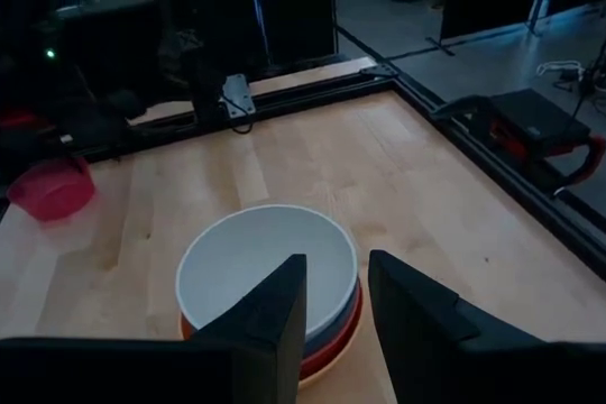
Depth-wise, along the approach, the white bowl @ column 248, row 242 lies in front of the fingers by 21.9 cm.
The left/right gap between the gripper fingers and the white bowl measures 6.0 cm to the left.
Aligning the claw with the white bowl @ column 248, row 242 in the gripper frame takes 6.0 cm to the left and 10.0 cm down.
